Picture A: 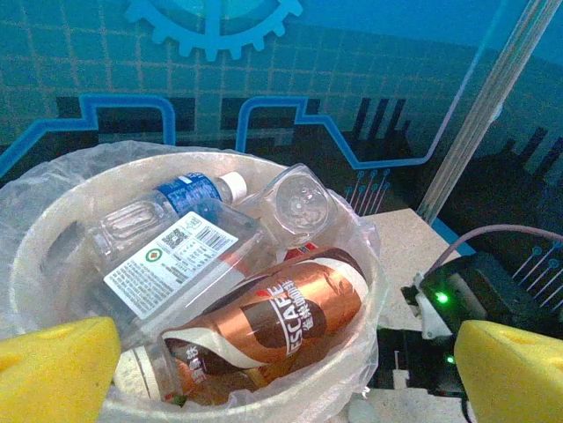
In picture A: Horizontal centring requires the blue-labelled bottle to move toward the right.
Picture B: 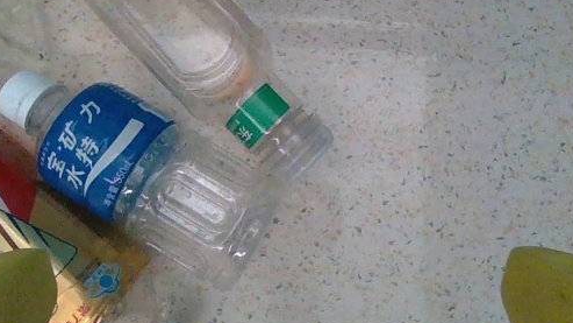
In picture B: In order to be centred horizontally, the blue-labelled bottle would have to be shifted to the right.
